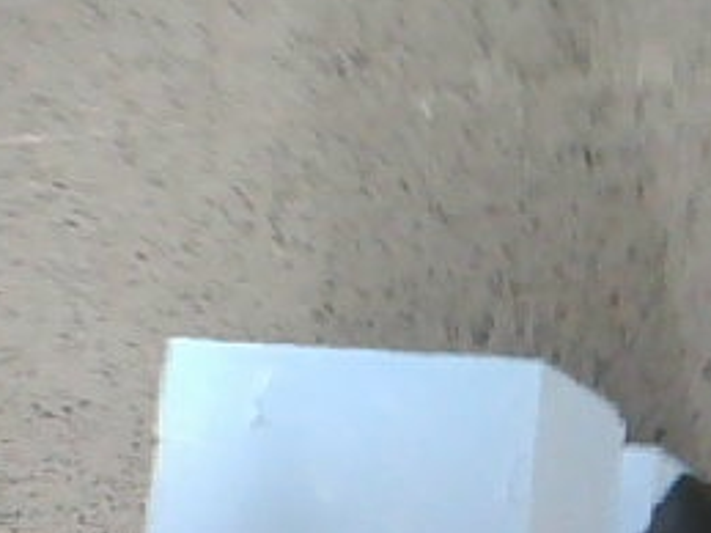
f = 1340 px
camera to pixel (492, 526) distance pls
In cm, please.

17.7 cm

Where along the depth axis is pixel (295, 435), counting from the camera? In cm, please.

19.0 cm

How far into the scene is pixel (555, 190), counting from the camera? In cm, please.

31.1 cm

